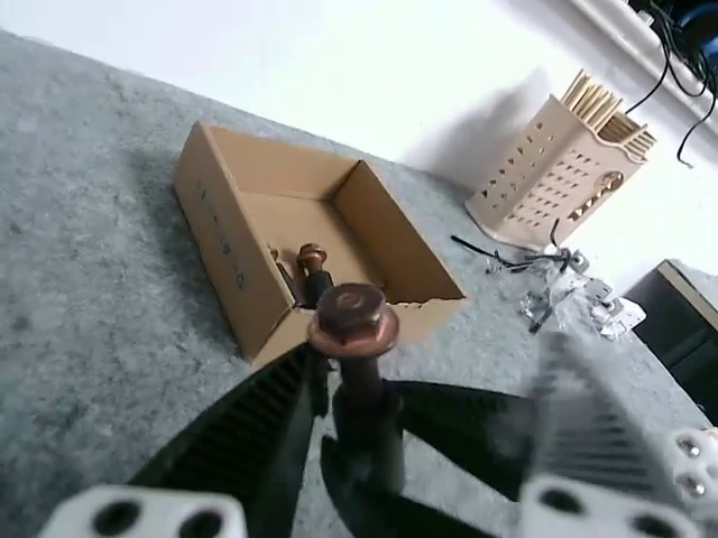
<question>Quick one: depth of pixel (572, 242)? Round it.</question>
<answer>About 33 in</answer>
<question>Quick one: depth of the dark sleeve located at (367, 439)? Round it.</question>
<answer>About 4 in</answer>
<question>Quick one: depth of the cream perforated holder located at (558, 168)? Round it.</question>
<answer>About 21 in</answer>
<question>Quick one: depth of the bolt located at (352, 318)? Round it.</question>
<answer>About 4 in</answer>
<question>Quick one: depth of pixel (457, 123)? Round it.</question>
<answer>About 23 in</answer>
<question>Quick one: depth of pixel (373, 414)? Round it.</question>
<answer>About 5 in</answer>
